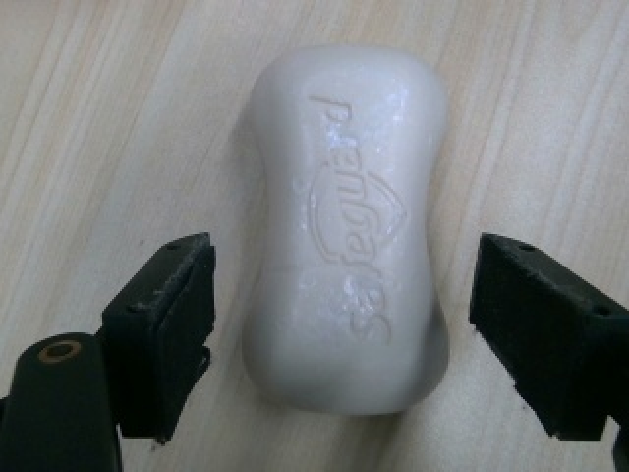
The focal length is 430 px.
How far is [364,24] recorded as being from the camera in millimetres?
135

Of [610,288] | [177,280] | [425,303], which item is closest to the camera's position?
[177,280]

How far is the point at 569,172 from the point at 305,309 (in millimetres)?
94

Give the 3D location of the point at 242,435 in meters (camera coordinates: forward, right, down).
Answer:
(0.124, -0.021, 0.058)

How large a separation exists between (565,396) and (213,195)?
10.2 cm

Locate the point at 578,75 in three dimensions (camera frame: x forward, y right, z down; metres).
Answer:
(0.133, 0.082, -0.050)

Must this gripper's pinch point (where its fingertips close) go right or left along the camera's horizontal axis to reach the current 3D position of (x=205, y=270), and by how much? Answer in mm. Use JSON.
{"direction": "left", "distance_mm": 31}

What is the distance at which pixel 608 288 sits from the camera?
5.00 inches

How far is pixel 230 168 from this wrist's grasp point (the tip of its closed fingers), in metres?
0.047

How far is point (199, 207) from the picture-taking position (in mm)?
130

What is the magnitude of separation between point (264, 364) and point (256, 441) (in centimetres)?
3.9

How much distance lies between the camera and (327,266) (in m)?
0.097

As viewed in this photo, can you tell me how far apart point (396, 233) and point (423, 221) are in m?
0.010

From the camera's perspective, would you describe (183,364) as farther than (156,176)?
No

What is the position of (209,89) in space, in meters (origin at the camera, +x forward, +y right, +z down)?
(0.134, -0.033, -0.046)

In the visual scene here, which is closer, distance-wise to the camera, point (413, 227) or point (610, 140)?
point (413, 227)

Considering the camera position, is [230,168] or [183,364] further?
[230,168]

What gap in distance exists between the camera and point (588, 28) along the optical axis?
13.5 centimetres

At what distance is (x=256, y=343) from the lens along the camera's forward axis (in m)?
0.100

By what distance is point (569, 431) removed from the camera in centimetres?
7.1

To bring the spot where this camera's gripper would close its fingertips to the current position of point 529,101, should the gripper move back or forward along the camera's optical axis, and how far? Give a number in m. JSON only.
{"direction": "forward", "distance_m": 0.019}

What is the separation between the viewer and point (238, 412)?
0.124 metres

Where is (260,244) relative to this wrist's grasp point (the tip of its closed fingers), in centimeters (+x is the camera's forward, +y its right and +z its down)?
(1.5, -2.4, -0.5)

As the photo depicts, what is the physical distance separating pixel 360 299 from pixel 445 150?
0.201 feet

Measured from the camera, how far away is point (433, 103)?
10.5 centimetres

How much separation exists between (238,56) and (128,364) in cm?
10.3

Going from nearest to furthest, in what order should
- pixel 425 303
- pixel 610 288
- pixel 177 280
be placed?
pixel 177 280 → pixel 425 303 → pixel 610 288
